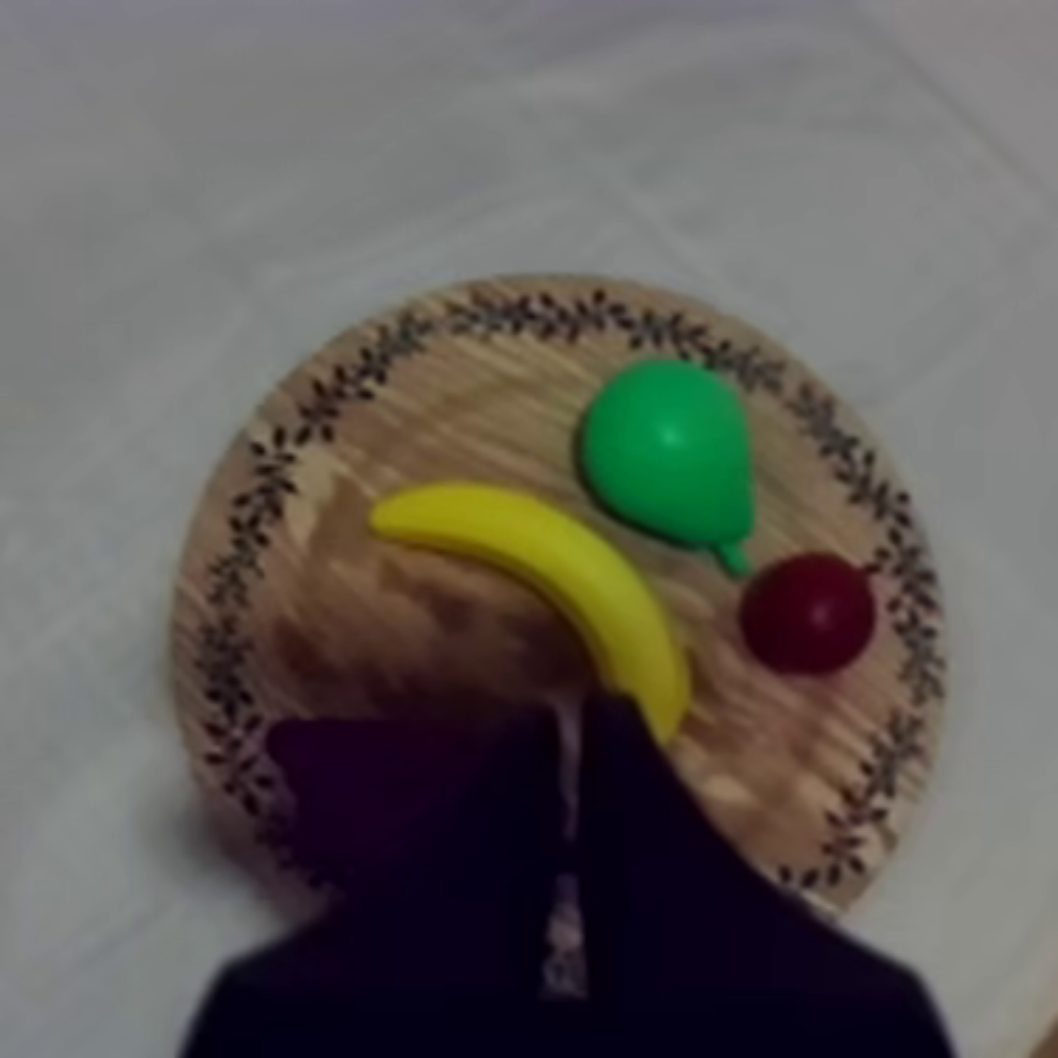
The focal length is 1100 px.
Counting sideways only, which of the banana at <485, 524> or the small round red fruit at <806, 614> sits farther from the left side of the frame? the small round red fruit
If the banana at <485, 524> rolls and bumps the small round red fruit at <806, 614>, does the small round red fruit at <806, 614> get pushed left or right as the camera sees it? right
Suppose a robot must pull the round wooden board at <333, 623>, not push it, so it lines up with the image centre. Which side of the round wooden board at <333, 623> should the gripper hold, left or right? right
